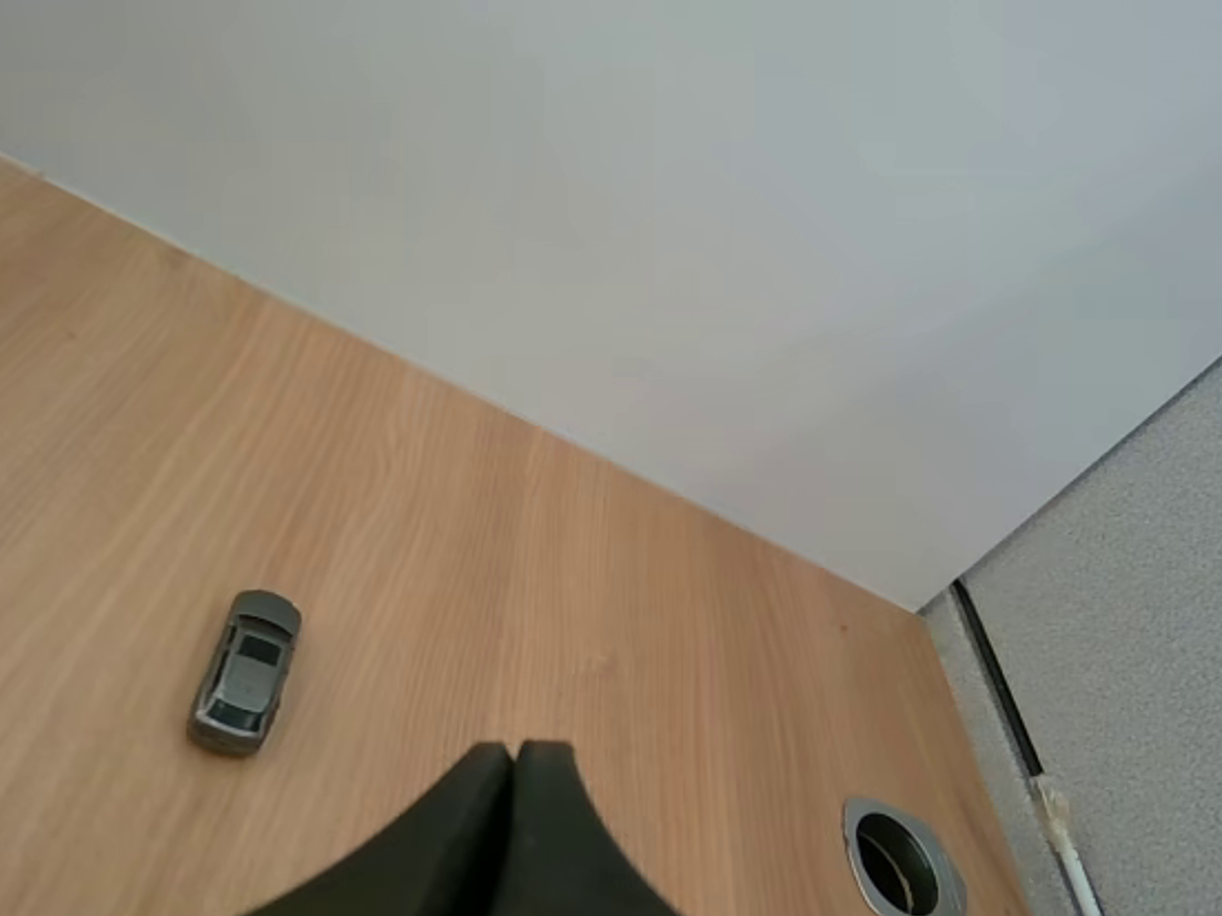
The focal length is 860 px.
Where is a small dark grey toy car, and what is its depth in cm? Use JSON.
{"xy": [240, 697], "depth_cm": 28.9}
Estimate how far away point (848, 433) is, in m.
0.537
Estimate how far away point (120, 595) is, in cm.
31.0
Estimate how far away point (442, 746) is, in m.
0.345
